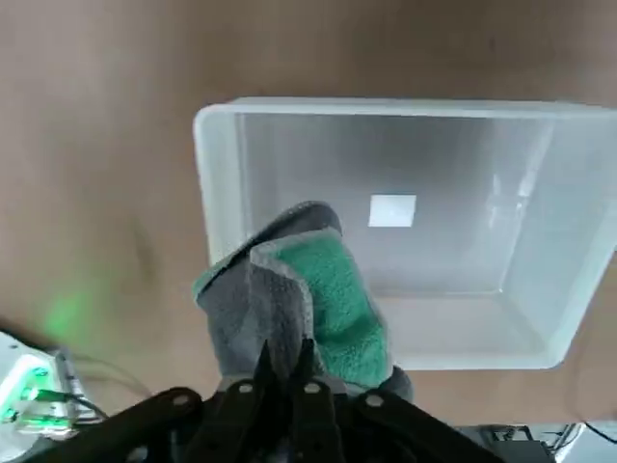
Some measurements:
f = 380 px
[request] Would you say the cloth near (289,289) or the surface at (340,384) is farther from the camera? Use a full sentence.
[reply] Of the cloth near (289,289) and the surface at (340,384), the one sitting further away is the cloth near (289,289).
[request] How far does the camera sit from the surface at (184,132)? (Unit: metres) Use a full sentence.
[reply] The surface at (184,132) is at a depth of 0.345 metres.
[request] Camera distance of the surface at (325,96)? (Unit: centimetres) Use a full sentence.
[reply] Relative to the camera, the surface at (325,96) sits at a depth of 33.2 centimetres.
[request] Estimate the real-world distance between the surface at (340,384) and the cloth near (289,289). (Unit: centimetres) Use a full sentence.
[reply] The estimated distance from the cloth near (289,289) to the surface at (340,384) is 3.8 centimetres.
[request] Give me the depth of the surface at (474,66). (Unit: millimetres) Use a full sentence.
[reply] The camera is separated from the surface at (474,66) by 321 millimetres.
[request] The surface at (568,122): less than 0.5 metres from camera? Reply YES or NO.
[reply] YES
